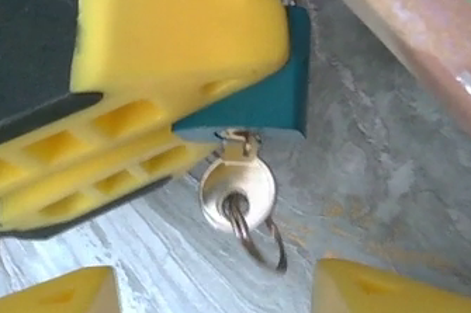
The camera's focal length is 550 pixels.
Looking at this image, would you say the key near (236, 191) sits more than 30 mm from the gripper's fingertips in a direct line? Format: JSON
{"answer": false}
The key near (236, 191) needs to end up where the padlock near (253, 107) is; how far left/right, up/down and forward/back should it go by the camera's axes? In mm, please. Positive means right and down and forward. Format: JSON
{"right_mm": 3, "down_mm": -15, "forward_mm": -2}
